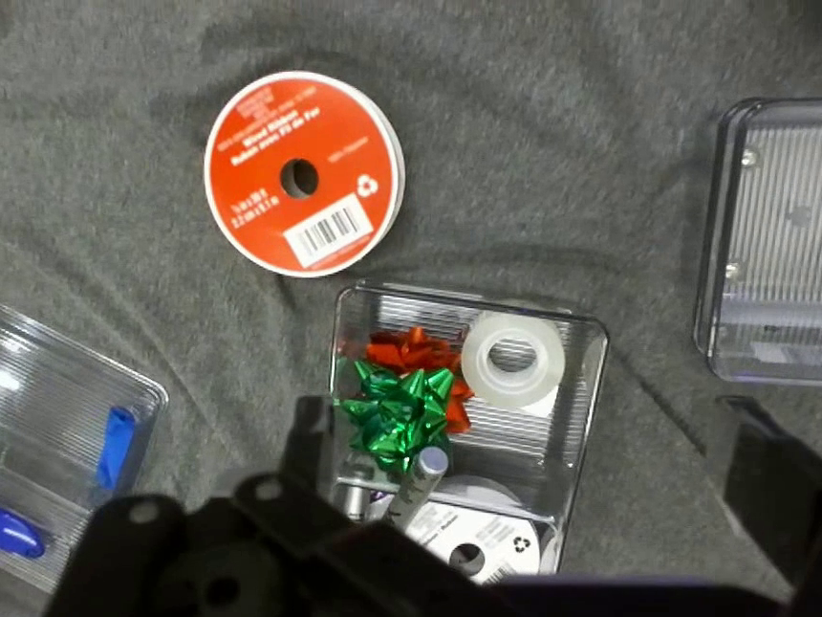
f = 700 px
Question: How far is the green bow at (399, 412) to the red bow at (408, 348) (cm)? Digits only.
Answer: 3.8

Question: The orange-red ribbon spool at (317, 158) — how wide is it in reality (cm)? Digits only.
Answer: 10.4

Question: what depth is the orange-red ribbon spool at (317, 158) at
Use cm. Digits only.
Answer: 34.8

Question: Looking at this photo, what's the depth of the gray-covered counter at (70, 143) (cm)? Digits only.
Answer: 39.4

Question: What's the depth of the red bow at (408, 348) in this frame (cm)? Digits only.
Answer: 37.6

